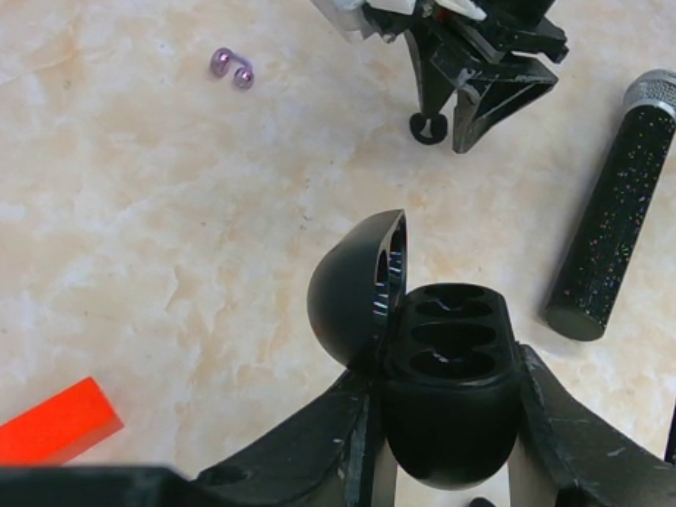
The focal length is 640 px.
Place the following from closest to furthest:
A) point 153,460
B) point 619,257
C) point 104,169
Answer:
1. point 153,460
2. point 619,257
3. point 104,169

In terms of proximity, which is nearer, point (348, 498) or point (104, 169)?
point (348, 498)

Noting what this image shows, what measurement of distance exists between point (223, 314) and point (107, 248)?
0.250 feet

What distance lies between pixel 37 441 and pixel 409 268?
21.6 centimetres

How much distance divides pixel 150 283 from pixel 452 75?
20.4 centimetres

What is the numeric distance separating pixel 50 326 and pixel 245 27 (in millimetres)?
245

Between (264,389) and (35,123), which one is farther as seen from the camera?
(35,123)

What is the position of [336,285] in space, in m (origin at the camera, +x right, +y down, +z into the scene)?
(0.000, 0.006, 0.119)

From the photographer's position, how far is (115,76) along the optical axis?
0.445 m

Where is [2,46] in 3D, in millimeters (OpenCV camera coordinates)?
(-208, -131, 446)

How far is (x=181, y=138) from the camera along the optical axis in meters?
0.428

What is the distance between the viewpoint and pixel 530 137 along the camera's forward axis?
0.461 metres

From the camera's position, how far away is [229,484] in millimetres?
71

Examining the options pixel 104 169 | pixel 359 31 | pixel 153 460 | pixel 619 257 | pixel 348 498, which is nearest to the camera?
pixel 348 498

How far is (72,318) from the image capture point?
0.369m

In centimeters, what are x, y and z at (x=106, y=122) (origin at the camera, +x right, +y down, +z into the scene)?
(-14.1, -8.1, 42.8)

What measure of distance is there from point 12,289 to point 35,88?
137 millimetres

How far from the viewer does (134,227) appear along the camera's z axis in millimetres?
396

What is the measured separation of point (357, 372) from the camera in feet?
0.387

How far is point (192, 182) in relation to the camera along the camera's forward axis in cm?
41.4

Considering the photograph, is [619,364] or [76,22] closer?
[619,364]

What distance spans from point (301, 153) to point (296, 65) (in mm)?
75

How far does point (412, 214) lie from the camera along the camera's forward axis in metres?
0.419
